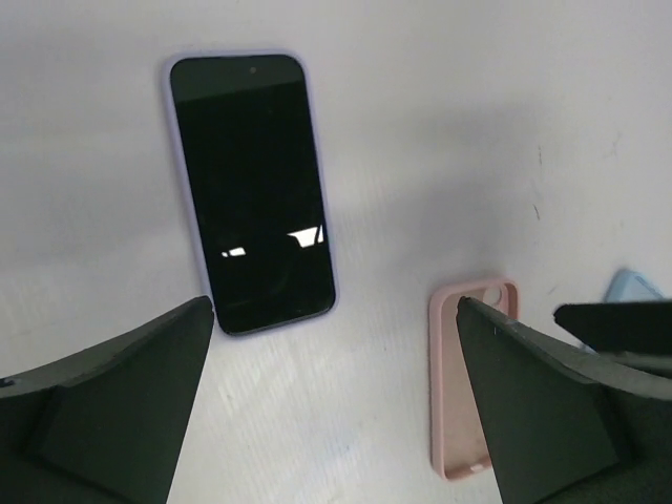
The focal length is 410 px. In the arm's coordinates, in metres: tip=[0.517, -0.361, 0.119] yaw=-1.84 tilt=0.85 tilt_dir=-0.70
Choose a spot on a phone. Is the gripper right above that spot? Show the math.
Phone: pixel (252, 189)
Spot straight below the gripper: (267, 270)
Error right in the image ≈ -0.007 m
Error up in the image ≈ 0.045 m
Image right, in the arm's axes = (cos(yaw), sin(yaw)) = (cos(-1.84), sin(-1.84)) = (-0.266, -0.964)
Image up, in the arm's axes = (-sin(yaw), cos(yaw)) = (0.964, -0.266)
Move = error right · image right + error up · image up = -0.007 · (-0.266, -0.964) + 0.045 · (0.964, -0.266) = (0.045, -0.005) m
Target = tip + move = (0.517, -0.361) + (0.045, -0.005) = (0.562, -0.366) m
Length of the move = √(0.045² + (-0.005)²) = 0.045 m
Lined up (within 0.02 m)? 0.045 ≥ 0.02, so no
